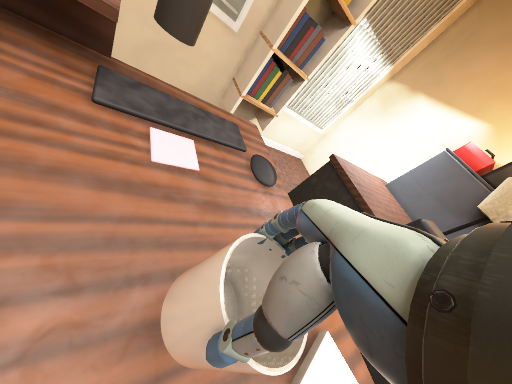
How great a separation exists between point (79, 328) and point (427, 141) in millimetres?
2702

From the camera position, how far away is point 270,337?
7.5 cm

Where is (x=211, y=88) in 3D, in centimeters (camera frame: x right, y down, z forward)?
(-40.7, -94.6, 173.5)

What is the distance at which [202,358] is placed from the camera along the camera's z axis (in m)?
0.128

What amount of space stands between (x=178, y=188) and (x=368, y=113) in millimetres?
2762

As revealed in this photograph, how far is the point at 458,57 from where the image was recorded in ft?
6.076

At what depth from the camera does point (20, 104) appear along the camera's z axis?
285 millimetres

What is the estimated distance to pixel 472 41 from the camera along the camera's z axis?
5.883ft

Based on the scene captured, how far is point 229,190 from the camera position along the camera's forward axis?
0.463 m

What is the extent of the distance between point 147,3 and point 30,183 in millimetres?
1545

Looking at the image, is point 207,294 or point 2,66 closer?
point 207,294

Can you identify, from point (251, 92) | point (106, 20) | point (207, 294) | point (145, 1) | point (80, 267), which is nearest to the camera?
point (207, 294)

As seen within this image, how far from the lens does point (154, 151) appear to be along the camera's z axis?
382 mm

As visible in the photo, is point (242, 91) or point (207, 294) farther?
point (242, 91)

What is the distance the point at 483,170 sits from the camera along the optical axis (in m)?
1.497

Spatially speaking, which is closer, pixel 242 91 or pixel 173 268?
pixel 173 268

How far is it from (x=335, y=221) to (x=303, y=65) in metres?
1.883

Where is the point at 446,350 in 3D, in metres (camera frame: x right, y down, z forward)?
(0.031, 0.025, 0.031)

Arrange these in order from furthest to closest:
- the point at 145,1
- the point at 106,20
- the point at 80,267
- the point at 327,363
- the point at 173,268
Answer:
1. the point at 145,1
2. the point at 106,20
3. the point at 327,363
4. the point at 173,268
5. the point at 80,267

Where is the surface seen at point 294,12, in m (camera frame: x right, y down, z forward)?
(0.248, -1.155, 1.222)

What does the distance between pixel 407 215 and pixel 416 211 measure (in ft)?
0.238

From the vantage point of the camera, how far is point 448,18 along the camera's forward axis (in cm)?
186.1

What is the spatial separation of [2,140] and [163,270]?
269 millimetres
